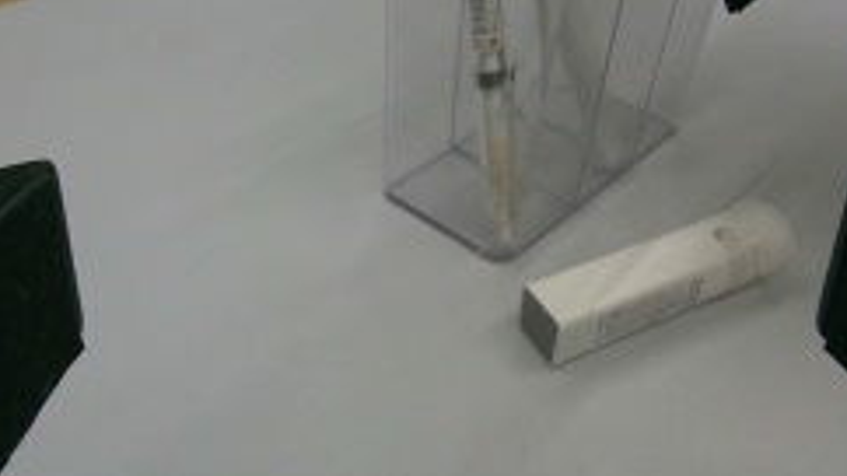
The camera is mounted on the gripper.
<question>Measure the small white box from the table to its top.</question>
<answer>0.025 metres</answer>
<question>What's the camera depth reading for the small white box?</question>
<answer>0.217 metres</answer>
